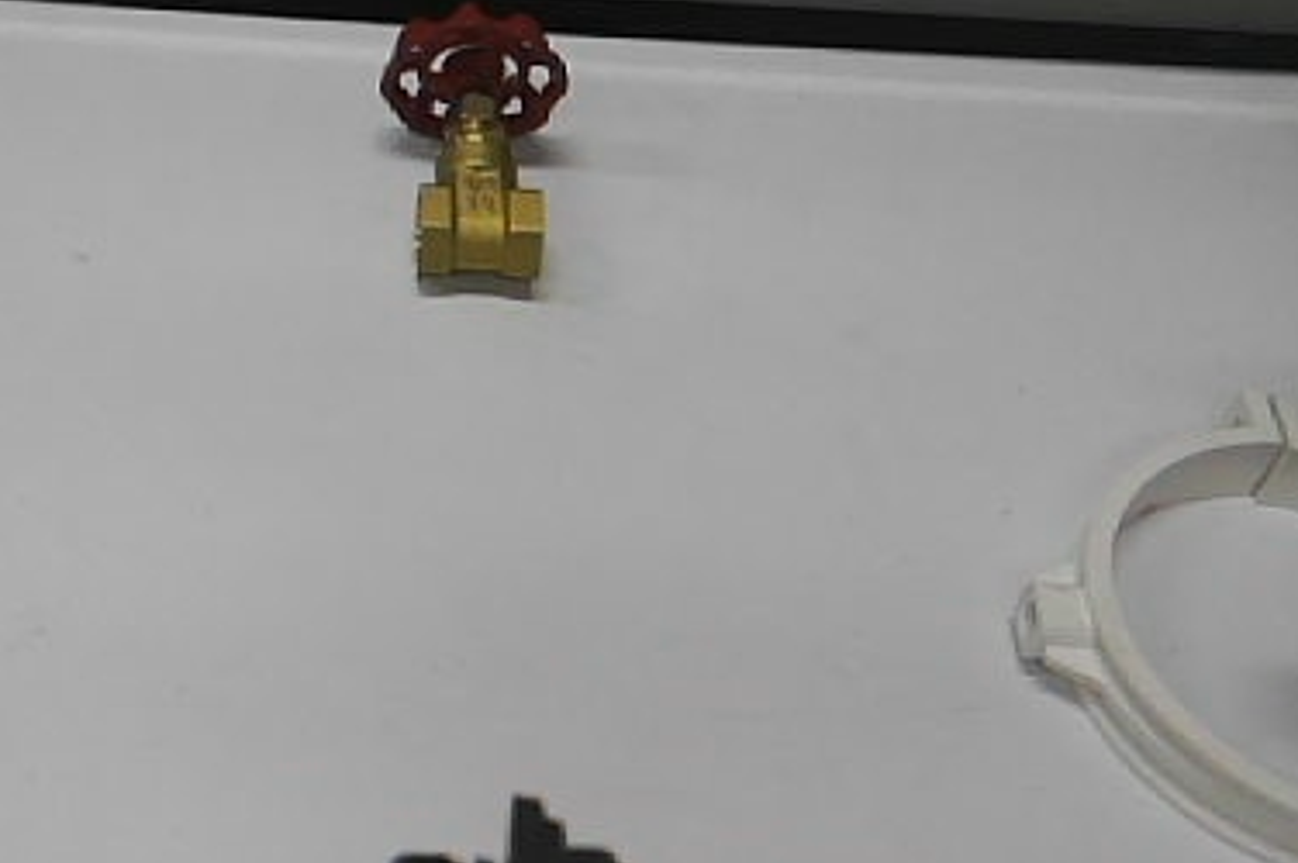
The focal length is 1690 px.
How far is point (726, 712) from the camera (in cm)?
38.5
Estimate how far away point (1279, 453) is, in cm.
43.8
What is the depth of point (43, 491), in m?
0.406
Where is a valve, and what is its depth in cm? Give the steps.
Position in the image: (474, 81)
Edge pixels: (465, 269), (476, 3)
Size in the image = sqrt((476 - 465)**2 + (269 - 3)**2) = 266 px
Physical size ~ 7.5 cm
Distance from the camera = focal length * physical size / size in the image = 1690 * 7.5 / 266 = 47.7 cm
